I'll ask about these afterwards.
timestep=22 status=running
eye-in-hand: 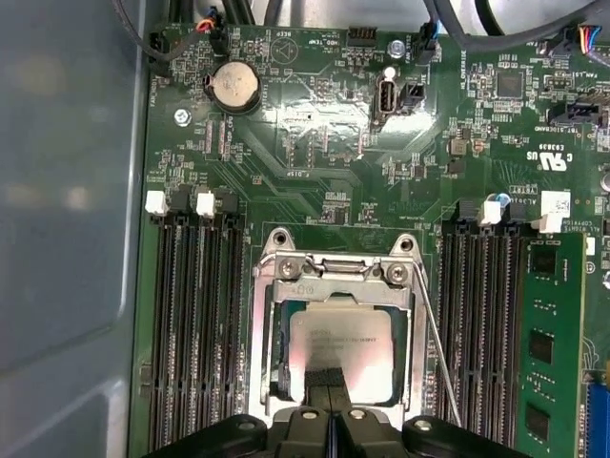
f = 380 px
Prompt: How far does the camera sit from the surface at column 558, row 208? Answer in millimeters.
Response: 167 mm.

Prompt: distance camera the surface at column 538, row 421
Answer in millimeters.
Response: 147 mm.

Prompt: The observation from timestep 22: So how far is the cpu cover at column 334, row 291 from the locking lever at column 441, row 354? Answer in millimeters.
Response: 55 mm.

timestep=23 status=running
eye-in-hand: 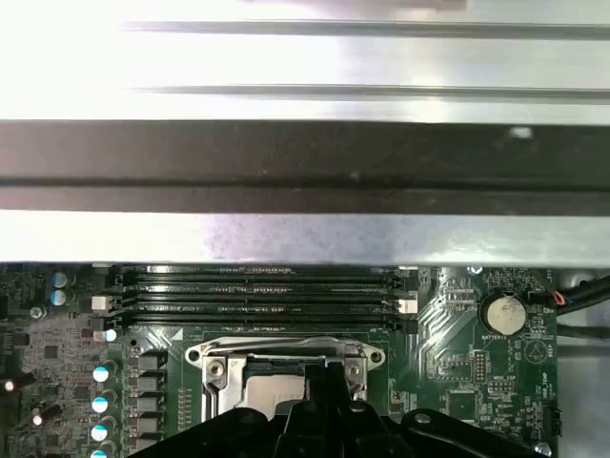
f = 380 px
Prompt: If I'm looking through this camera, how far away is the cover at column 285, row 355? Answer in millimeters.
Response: 192 mm.

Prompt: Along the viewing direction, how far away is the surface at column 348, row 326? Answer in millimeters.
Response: 194 mm.

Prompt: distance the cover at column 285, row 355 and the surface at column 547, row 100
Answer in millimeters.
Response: 216 mm.

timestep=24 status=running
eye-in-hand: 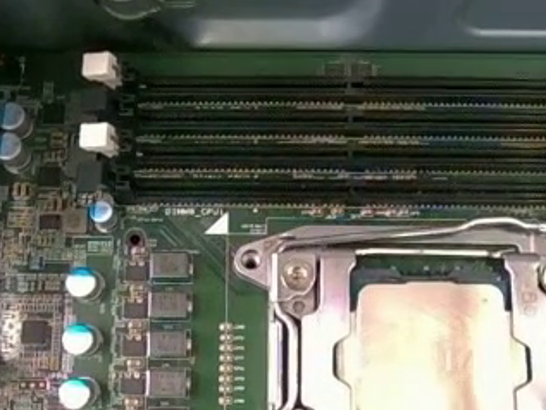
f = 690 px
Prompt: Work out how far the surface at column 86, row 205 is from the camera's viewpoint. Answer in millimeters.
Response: 190 mm.

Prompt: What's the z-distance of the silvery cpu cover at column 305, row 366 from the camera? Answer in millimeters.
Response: 174 mm.

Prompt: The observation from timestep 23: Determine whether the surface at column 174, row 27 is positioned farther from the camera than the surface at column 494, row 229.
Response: Yes.

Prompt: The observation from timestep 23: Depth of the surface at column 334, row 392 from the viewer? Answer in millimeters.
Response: 126 mm.

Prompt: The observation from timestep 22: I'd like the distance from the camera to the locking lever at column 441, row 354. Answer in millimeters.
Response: 163 mm.

